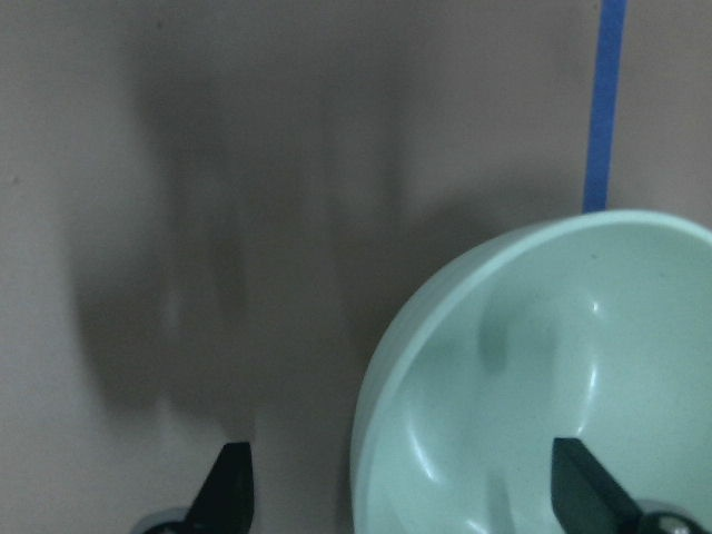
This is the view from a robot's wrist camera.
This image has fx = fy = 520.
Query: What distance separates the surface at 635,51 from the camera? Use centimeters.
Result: ~18.1 centimeters
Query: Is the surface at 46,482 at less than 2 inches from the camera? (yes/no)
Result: no
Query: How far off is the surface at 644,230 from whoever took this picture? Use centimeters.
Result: ~13.7 centimeters
